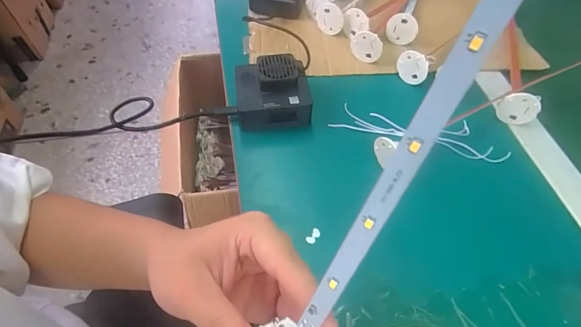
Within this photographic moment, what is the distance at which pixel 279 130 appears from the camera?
1.225 ft

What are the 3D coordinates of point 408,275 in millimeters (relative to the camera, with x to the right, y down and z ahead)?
(97, 92, 282)

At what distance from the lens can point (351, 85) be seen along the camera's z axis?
411 millimetres

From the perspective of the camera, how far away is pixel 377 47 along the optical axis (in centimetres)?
42.0

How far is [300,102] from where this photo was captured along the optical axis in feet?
1.160

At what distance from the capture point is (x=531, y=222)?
0.312m

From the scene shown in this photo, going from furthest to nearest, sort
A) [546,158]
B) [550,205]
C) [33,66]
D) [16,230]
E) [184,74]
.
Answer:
[33,66] → [184,74] → [546,158] → [550,205] → [16,230]

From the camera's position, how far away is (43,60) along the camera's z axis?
167.5 cm

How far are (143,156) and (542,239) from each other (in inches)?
50.01

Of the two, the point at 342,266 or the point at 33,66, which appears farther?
the point at 33,66

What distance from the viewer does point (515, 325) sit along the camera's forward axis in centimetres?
26.3

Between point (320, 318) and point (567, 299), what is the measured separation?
247 mm

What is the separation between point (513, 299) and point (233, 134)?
0.297 m

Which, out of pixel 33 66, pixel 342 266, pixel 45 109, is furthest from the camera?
pixel 33 66

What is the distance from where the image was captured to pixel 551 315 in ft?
0.876

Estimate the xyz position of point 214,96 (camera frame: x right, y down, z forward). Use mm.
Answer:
(-279, -244, 1271)

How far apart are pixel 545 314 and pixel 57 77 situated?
6.236ft

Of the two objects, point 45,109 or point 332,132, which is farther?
point 45,109

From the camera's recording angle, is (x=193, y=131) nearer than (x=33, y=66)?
Yes

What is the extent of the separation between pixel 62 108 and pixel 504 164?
167.2cm

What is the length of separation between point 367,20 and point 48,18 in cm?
200.9

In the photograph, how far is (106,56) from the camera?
1.684 m

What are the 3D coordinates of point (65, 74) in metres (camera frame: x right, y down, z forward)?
(-1.034, -0.408, 1.606)
